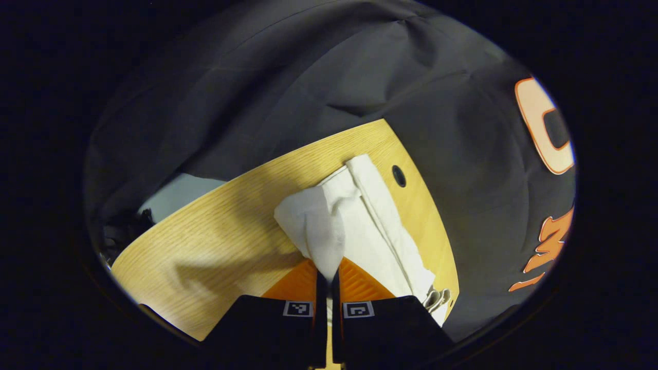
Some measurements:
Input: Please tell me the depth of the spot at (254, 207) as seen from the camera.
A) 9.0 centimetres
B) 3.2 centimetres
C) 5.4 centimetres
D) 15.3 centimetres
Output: D
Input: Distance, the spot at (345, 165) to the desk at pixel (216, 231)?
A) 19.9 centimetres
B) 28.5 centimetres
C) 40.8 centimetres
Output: A
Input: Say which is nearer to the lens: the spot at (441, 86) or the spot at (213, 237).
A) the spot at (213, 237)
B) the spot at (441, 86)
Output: A
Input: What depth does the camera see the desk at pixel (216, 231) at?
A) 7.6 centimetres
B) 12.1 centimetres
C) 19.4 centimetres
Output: B
